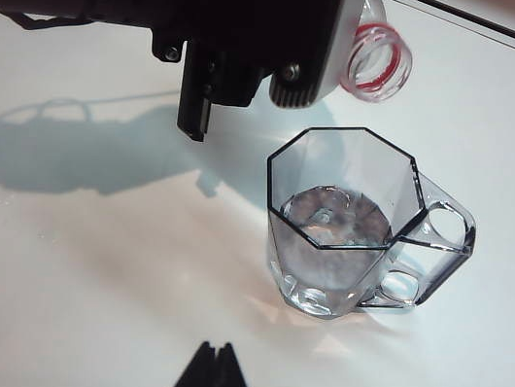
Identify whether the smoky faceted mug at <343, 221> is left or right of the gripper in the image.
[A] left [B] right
[B]

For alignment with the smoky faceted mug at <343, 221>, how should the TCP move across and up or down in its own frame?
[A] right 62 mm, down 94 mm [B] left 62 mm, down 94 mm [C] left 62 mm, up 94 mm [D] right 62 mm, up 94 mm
[A]

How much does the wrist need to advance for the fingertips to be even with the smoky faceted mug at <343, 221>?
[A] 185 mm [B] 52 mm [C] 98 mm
[A]

